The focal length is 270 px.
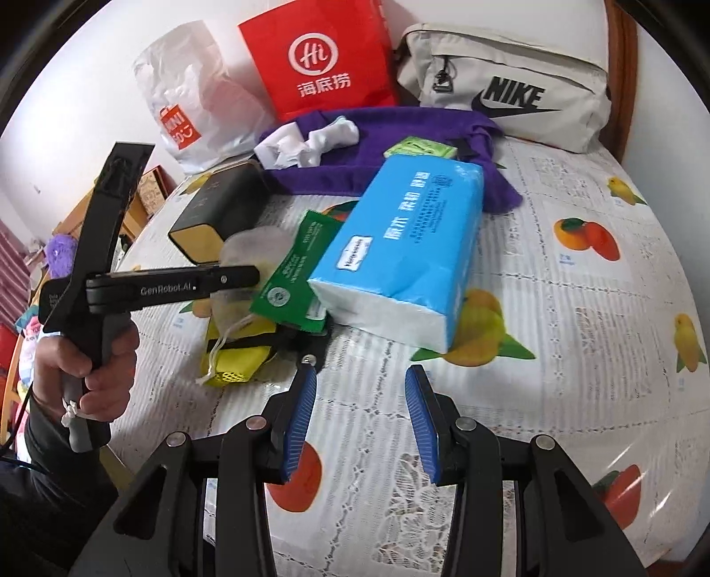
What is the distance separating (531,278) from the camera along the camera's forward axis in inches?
7.60

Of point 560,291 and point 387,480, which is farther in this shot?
point 560,291

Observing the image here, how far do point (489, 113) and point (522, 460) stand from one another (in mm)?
431

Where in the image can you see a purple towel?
[400,133]

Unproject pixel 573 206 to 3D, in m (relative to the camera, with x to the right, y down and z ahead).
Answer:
(0.239, -0.107, 0.224)

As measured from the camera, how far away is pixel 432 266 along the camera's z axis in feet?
0.491

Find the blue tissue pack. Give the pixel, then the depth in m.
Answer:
(408, 249), 0.158 m

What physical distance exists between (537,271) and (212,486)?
31.2 centimetres

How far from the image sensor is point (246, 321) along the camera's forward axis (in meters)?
0.189

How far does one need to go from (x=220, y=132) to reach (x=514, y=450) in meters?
0.574

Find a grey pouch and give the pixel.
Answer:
(510, 84)

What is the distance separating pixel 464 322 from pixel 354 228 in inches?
4.02

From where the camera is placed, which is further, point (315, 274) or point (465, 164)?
point (465, 164)

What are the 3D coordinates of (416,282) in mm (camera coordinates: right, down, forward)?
(31, -10, 147)

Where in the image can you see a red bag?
(320,58)

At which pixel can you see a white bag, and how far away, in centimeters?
(195, 102), 31.5 centimeters

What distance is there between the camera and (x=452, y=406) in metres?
0.088

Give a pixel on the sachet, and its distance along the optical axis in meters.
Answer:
(293, 280), 0.203 meters

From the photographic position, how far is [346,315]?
18.7 cm

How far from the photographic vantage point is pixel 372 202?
0.626ft

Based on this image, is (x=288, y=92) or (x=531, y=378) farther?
(x=288, y=92)

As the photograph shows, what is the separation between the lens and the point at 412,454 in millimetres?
147

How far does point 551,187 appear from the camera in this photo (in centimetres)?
24.7
